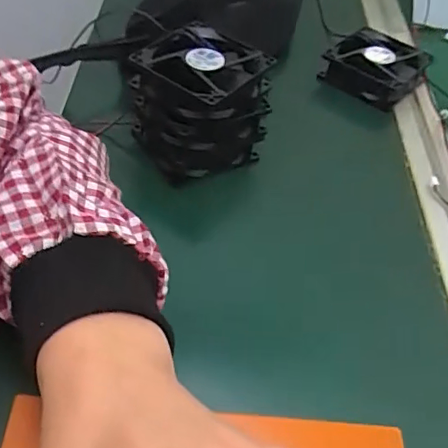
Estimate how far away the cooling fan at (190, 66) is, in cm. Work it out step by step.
Opposite edges: (125, 59), (267, 91)
Physical size ≈ 10.9 cm
Apparent size = √((267 - 125)² + (91 - 59)²) = 146 px
Focal length ≈ 530 px
Distance = focal length · physical size / apparent size = 530 · 10.9 / 146 = 39.6 cm
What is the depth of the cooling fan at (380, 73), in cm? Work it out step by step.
Opposite edges: (327, 49), (414, 89)
Physical size ≈ 9.2 cm
Apparent size = √((414 - 327)² + (89 - 49)²) = 96 px
Distance = focal length · physical size / apparent size = 530 · 9.2 / 96 = 50.8 cm
